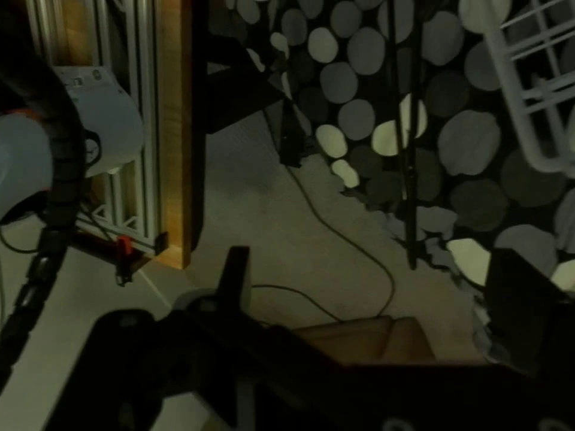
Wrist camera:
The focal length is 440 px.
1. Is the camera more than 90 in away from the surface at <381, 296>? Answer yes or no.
No.
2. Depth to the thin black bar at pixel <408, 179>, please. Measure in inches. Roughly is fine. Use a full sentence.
The thin black bar at pixel <408, 179> lies at roughly 24 in from the camera.
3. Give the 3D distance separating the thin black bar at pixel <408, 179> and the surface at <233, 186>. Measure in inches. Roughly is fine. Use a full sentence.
A straight line from the thin black bar at pixel <408, 179> to the surface at <233, 186> would be 45 in long.
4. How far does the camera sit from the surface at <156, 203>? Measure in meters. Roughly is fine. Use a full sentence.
The z-distance from the camera to the surface at <156, 203> is 0.81 m.
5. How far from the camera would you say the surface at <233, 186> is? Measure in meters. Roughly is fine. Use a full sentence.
The surface at <233, 186> lies at roughly 1.68 m from the camera.
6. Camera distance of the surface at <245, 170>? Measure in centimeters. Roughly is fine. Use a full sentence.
The surface at <245, 170> is at a depth of 163 cm.
